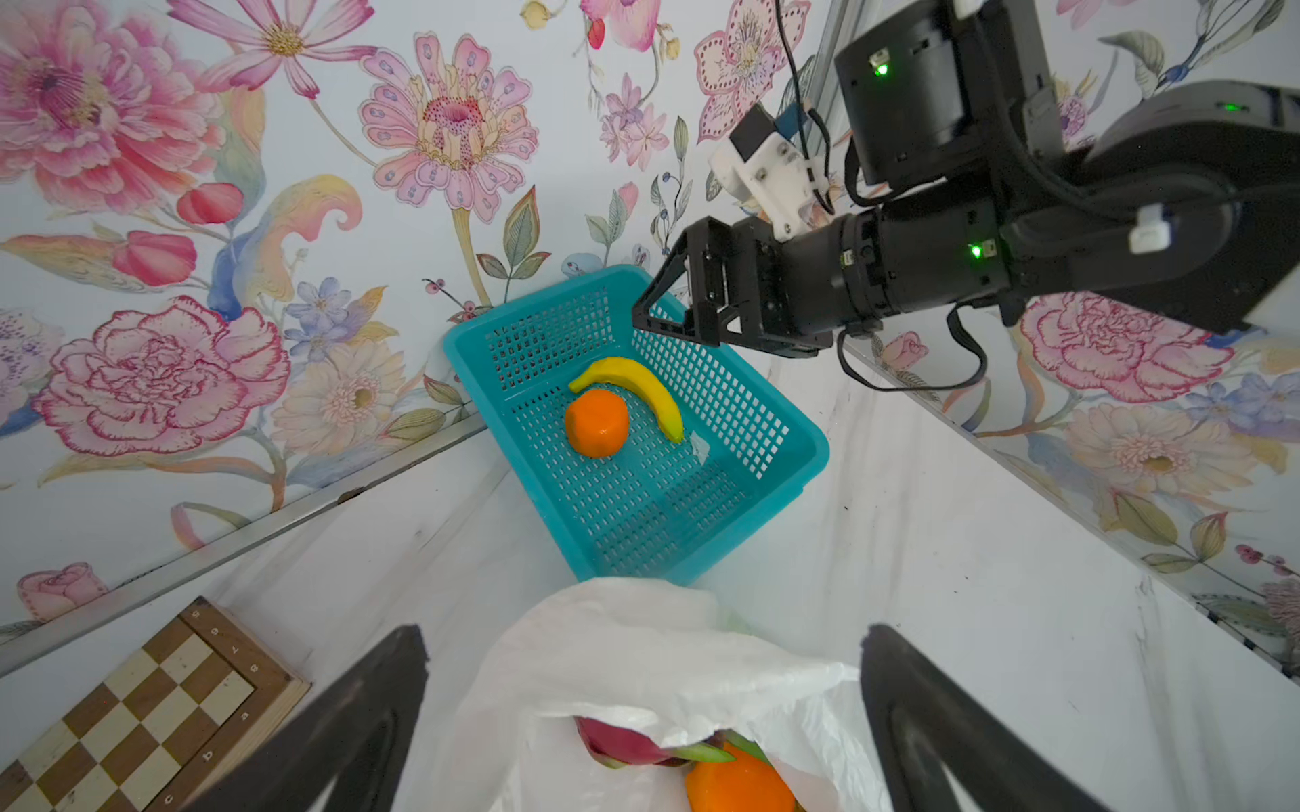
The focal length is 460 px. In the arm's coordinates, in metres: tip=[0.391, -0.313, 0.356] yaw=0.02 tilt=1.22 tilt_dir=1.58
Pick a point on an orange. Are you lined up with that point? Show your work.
Orange: at (598, 421)
Going straight down, the gripper lands at: (617, 799)
Error right in the image: about -0.031 m
Error up in the image: about 0.295 m
Image right, in the arm's axes = (cos(yaw), sin(yaw)) = (cos(0.02), sin(0.02)) = (1.000, 0.020)
Image up, in the arm's axes = (-sin(yaw), cos(yaw)) = (-0.020, 1.000)
Move = error right * image right + error up * image up = -0.031 * (1.000, 0.020) + 0.295 * (-0.020, 1.000) = (-0.037, 0.294) m
Target = tip + move = (0.391, -0.313) + (-0.037, 0.294) = (0.354, -0.019) m
Length of the move = sqrt((-0.037)^2 + 0.294^2) = 0.296 m
Lined up (within 0.02 m)? 0.296 >= 0.02, so no
